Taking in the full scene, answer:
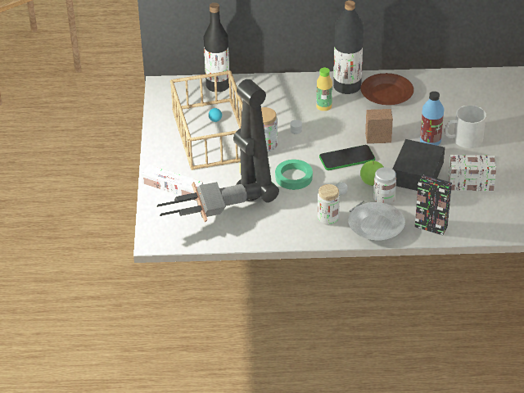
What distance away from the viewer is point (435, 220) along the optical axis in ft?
12.402

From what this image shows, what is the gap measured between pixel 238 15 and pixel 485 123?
855 millimetres

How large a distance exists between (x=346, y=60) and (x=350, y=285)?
3.129 feet

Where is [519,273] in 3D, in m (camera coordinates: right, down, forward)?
(0.915, 0.275, 4.847)

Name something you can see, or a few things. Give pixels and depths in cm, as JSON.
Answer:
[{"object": "bottle", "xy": [432, 120], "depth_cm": 403.0}]

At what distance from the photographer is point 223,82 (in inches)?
169.18

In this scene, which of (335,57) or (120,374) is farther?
(120,374)

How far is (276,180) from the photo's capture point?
3984 millimetres

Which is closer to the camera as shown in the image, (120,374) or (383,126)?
(383,126)

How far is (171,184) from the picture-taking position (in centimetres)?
393.2

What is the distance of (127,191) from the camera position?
205.31 inches

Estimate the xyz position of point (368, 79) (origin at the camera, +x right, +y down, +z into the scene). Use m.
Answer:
(0.336, -0.370, 4.325)

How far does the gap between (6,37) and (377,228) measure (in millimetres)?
2732

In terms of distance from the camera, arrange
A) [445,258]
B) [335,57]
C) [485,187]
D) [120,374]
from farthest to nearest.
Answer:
1. [445,258]
2. [120,374]
3. [335,57]
4. [485,187]

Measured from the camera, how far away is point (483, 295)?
15.643 feet

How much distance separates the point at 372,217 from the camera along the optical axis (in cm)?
385.8

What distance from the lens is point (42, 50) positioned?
5.921 m

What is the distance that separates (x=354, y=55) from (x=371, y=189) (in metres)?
0.484
